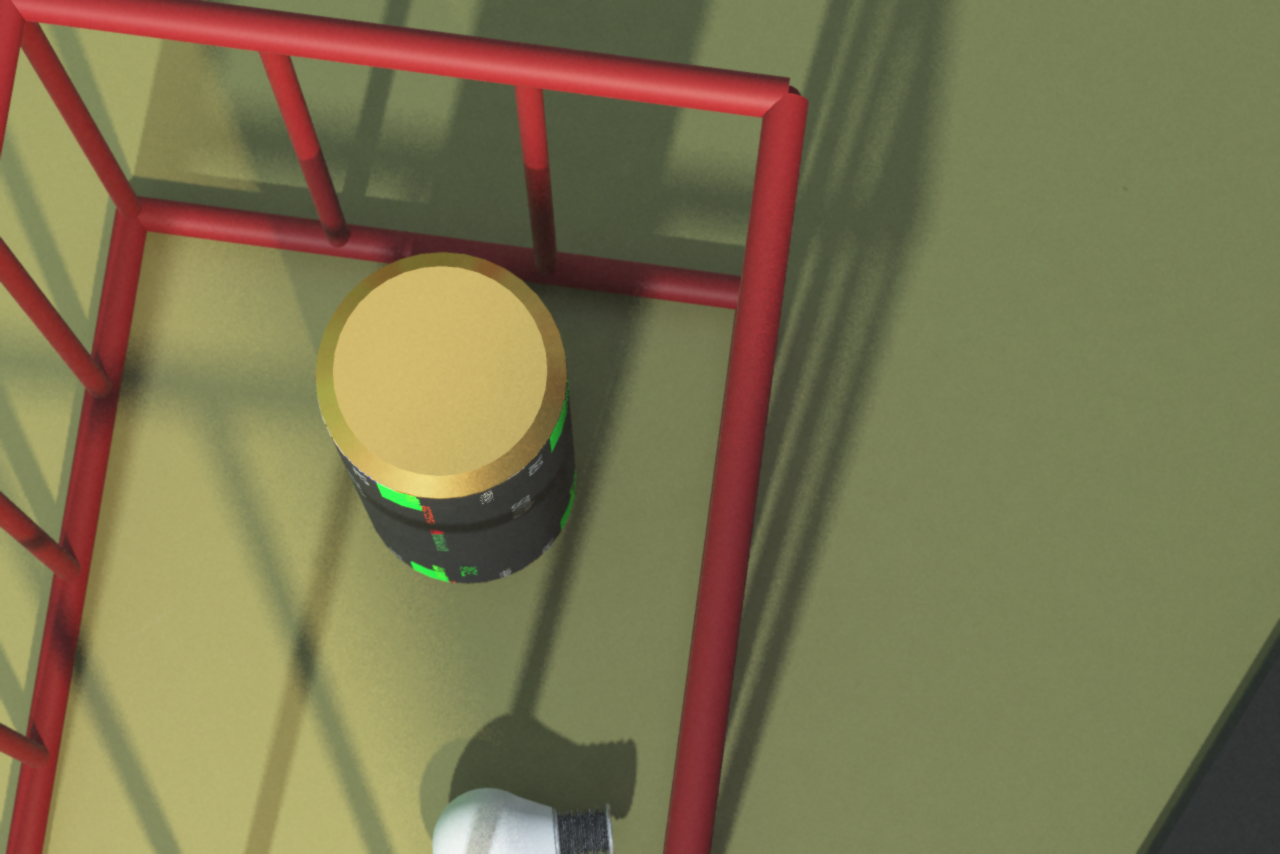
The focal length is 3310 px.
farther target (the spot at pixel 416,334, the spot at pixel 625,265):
The spot at pixel 625,265
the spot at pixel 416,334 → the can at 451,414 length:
1.9 cm
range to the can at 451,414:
69.3 cm
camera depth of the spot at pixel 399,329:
69.7 cm
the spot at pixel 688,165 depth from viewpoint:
84.2 cm
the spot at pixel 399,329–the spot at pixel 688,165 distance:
16.5 cm
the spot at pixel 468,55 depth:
65.9 cm
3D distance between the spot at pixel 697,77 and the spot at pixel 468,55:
4.6 cm
